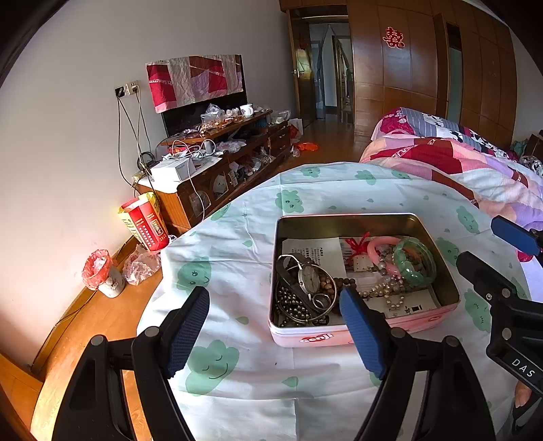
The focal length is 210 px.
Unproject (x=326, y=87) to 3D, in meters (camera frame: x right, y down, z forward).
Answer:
(1.217, -3.387, 3.863)

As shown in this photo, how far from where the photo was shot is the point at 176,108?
3.555 feet

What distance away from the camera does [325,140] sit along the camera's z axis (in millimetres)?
2534

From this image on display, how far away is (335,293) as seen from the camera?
198 mm

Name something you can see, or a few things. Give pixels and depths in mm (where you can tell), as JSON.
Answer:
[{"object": "pink tin", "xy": [305, 336], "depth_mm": 161}, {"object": "silver wristwatch", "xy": [309, 278], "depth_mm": 202}, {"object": "cloud-print sheet", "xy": [238, 244], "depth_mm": 290}, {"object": "green bangle", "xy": [416, 261]}, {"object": "small bin", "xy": [102, 271], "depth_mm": 817}, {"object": "red carton", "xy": [146, 224], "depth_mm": 1063}]

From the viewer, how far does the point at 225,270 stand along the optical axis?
254mm

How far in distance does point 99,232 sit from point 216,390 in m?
1.342

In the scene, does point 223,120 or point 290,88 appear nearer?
point 223,120

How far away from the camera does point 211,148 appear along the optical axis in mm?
1128

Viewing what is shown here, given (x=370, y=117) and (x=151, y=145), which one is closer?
(x=151, y=145)

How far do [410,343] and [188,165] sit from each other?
1.095m

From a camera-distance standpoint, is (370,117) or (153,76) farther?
(370,117)

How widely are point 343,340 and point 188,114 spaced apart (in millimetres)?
1530

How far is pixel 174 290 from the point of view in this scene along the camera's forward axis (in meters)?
0.223

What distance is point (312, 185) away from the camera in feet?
1.281

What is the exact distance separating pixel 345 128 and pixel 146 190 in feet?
10.725

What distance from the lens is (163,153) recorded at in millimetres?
1236

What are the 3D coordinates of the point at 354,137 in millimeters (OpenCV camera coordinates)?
(1195, -1426, 2695)
